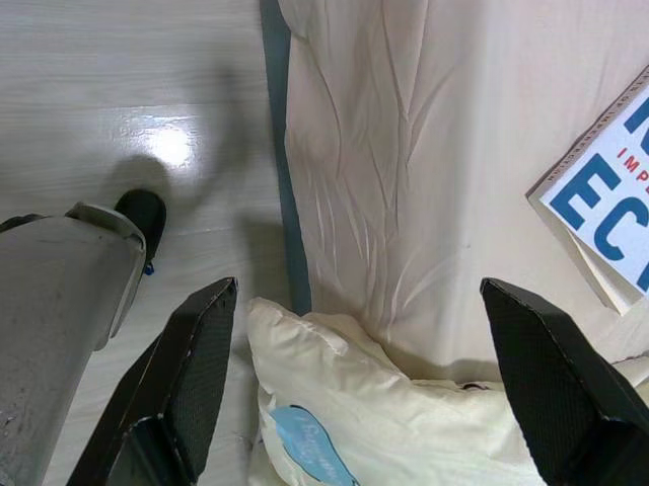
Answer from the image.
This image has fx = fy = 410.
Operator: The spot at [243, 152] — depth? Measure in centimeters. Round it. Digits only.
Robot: 63
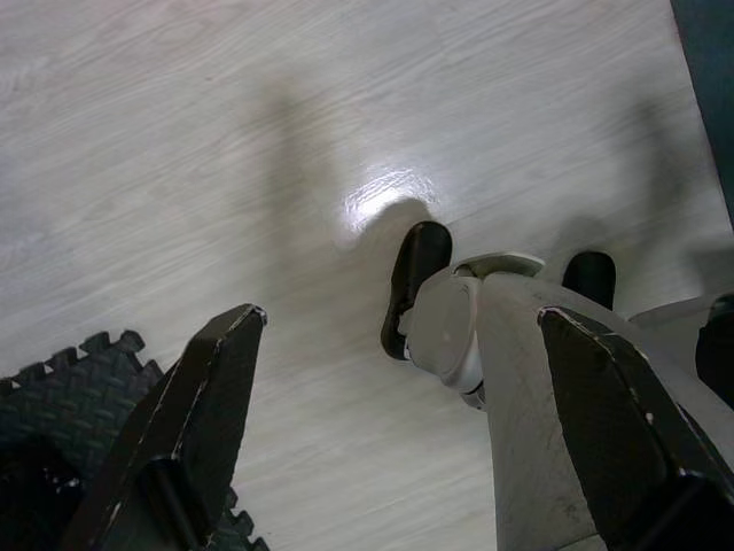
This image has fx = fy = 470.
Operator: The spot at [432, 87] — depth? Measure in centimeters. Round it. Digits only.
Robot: 60
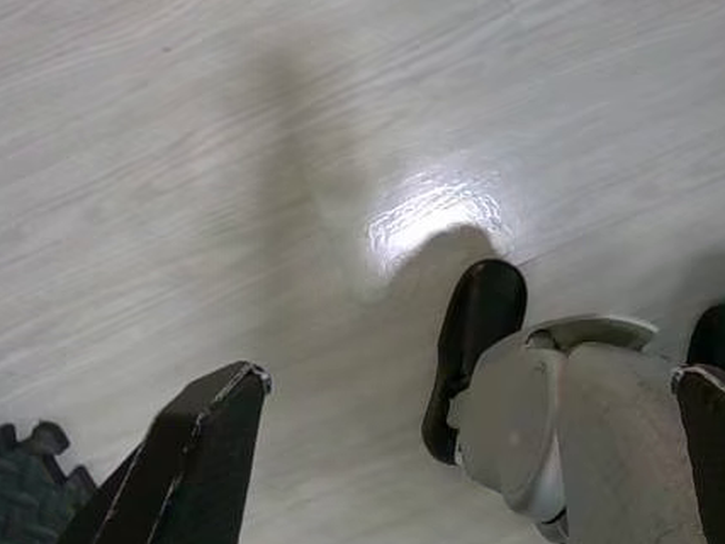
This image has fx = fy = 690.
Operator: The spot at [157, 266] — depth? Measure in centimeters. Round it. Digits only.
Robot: 65
